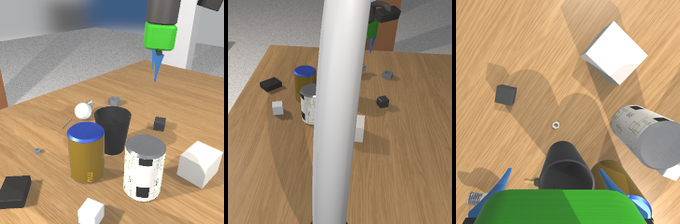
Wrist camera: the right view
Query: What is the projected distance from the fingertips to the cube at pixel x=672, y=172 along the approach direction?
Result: 16.0 cm ahead.
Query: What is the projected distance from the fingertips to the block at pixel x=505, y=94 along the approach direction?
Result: 15.8 cm ahead.
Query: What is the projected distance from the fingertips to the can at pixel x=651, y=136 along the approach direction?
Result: 7.9 cm ahead.
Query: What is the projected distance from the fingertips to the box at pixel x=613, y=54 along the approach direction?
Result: 12.9 cm ahead.
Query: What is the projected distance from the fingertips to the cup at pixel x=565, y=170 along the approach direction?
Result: 17.9 cm ahead.
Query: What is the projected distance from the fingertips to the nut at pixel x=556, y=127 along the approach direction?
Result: 18.7 cm ahead.
